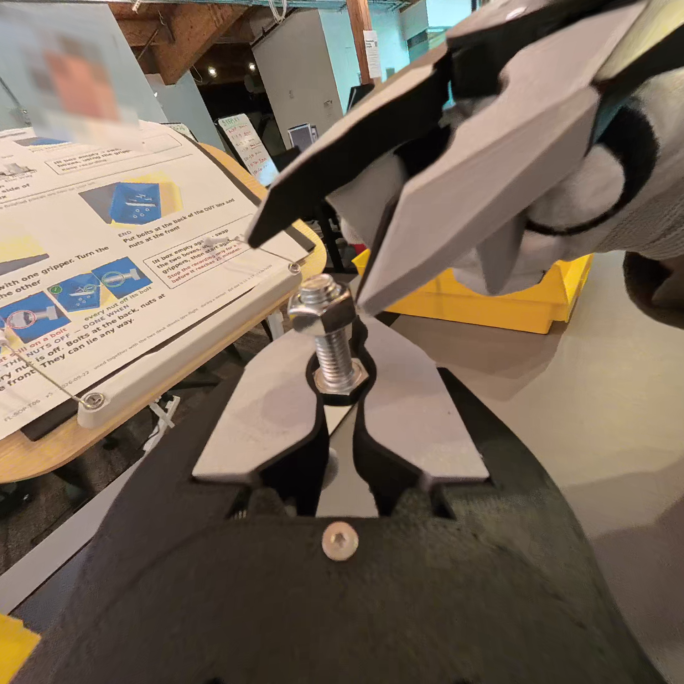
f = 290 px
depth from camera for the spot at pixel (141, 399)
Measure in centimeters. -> 21.5 cm.
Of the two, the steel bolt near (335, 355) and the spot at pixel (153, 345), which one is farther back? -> The spot at pixel (153, 345).
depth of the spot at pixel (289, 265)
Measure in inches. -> 11.3 in.
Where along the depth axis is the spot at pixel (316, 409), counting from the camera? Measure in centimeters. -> 7.9 cm.
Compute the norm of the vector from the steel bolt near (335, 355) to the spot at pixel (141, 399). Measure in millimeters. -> 203 mm.
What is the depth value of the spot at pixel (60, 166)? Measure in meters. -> 0.277 m.
